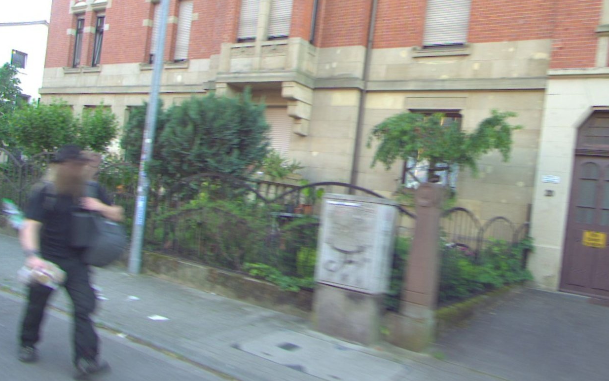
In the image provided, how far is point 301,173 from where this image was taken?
13.4 metres

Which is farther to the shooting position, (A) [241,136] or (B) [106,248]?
(A) [241,136]

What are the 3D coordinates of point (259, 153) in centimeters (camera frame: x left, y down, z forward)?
(64, -51, 721)

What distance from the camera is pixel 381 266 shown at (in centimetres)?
505

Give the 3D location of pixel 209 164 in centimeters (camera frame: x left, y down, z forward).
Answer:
(134, -36, 718)

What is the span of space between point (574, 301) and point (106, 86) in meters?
17.4

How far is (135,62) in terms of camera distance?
18.5 metres

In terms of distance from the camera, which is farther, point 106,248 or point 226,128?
point 226,128

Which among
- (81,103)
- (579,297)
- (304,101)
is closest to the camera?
(579,297)

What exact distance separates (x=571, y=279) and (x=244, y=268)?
6.90 m

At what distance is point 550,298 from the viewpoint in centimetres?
869

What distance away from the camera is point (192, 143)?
23.6 ft

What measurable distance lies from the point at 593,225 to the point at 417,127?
4.24 metres

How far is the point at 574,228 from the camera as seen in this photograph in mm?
9555

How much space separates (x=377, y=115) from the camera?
12406mm

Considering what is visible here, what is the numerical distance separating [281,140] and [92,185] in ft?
33.6

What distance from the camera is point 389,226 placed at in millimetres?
5081

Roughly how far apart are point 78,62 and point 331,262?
19.7 metres

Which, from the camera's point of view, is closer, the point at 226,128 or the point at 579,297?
the point at 226,128

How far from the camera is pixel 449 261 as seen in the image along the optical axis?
653 centimetres

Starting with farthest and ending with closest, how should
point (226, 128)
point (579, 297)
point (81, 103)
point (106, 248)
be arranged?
point (81, 103) > point (579, 297) > point (226, 128) > point (106, 248)

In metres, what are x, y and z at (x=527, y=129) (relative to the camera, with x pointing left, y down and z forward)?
(-4.85, -1.28, 10.17)

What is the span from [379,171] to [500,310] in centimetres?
564
